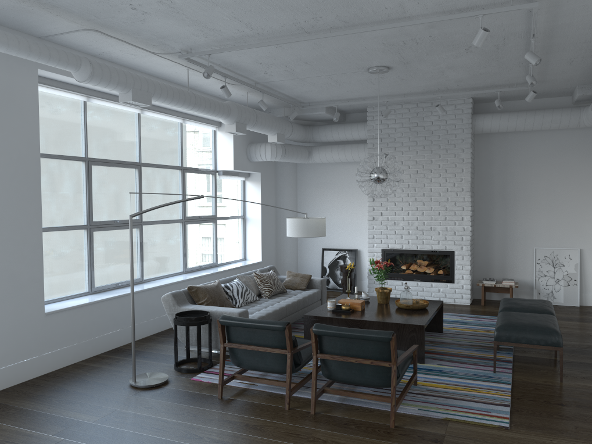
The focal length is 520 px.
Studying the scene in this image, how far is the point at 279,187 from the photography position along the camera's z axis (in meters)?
9.65

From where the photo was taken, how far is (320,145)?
9572 mm

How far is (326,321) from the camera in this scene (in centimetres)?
555

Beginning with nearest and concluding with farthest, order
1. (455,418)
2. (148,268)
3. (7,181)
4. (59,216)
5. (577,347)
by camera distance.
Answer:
1. (455,418)
2. (7,181)
3. (577,347)
4. (59,216)
5. (148,268)

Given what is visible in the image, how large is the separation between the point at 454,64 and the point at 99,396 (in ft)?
16.8

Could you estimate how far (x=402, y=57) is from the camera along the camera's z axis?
568 centimetres

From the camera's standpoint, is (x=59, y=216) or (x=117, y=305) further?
(x=59, y=216)

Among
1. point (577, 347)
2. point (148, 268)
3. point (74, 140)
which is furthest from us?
point (148, 268)

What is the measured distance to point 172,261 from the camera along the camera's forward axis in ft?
84.0

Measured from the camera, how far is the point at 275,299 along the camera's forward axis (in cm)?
664

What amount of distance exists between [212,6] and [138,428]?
3304 mm

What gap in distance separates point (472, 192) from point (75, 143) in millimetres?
17061

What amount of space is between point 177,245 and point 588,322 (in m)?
21.7

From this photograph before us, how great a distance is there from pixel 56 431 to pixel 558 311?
6755 mm

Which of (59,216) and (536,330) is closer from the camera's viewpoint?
(536,330)

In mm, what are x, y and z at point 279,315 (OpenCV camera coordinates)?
(-197, 1089, 6016)

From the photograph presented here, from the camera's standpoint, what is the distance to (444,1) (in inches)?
161

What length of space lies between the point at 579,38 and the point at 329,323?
12.5 feet

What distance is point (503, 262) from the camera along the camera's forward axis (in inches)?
330

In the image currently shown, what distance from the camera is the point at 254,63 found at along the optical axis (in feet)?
19.2

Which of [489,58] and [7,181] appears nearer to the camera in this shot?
[7,181]

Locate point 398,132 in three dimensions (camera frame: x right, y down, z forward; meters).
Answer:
(1.67, -1.46, 8.41)

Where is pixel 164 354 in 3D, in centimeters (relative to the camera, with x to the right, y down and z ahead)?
(-143, 144, 558)
